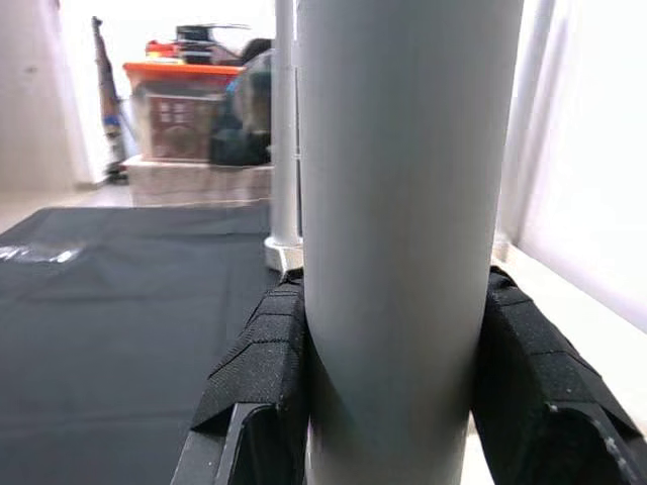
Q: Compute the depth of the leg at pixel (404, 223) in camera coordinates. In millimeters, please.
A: 60 mm.
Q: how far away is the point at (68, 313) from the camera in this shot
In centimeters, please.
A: 47.2 cm.
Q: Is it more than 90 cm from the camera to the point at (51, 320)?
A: No.
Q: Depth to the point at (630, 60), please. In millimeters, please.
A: 477 mm.
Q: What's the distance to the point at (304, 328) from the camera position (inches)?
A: 3.0 in.
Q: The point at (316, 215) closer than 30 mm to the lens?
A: No.
